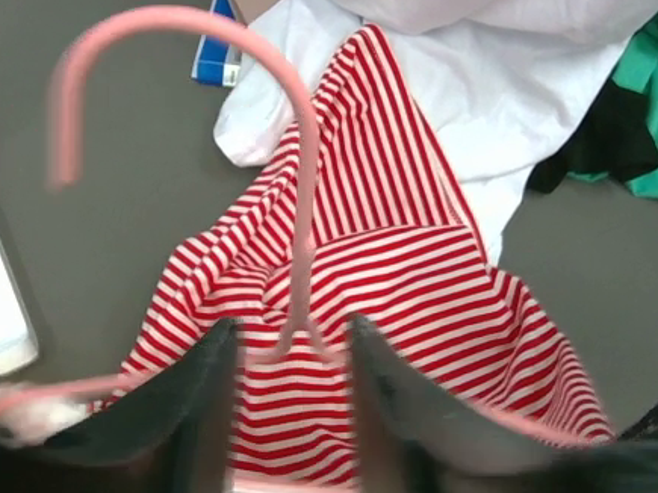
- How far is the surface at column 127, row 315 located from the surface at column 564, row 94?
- 344 millimetres
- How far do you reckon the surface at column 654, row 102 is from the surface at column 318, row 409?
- 363 millimetres
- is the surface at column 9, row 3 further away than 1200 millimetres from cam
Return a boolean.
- False
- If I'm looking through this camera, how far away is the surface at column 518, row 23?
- 391 millimetres
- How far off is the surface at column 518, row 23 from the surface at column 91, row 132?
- 326 millimetres
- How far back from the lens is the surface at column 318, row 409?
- 349 millimetres
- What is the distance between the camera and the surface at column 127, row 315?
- 407 millimetres
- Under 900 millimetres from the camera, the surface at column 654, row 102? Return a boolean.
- True
